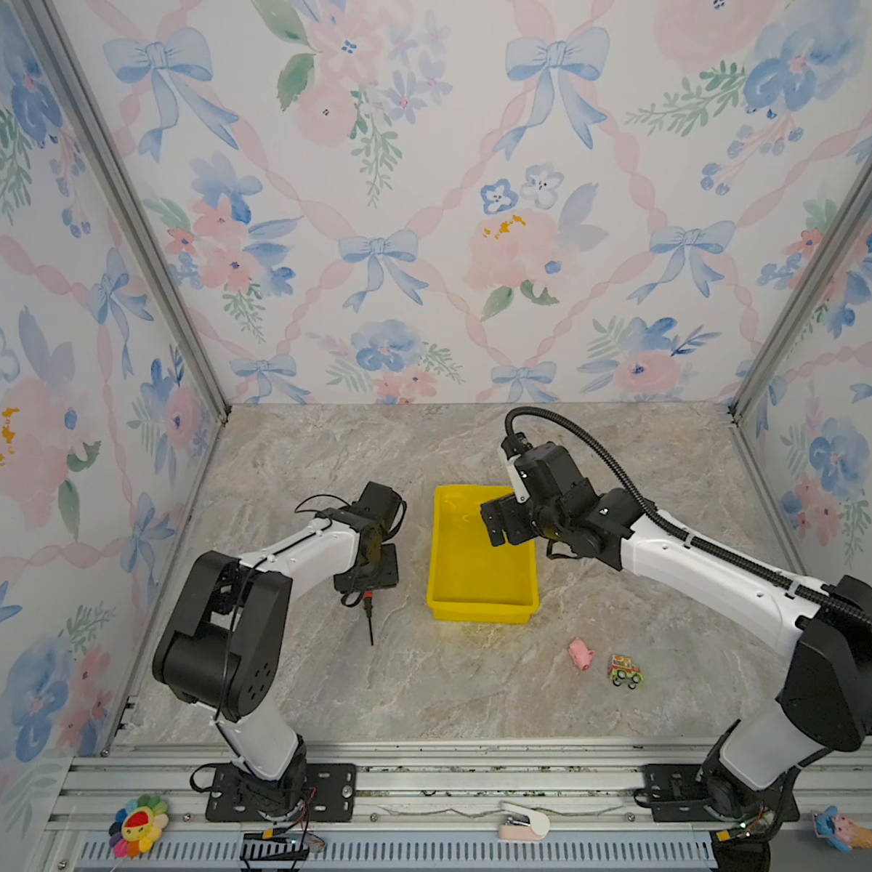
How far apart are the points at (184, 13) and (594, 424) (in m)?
0.969
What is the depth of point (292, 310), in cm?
106.9
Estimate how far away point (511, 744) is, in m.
0.818
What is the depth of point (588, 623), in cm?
91.6
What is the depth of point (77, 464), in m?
0.778
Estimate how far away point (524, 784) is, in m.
0.769
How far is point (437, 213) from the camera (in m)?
0.927
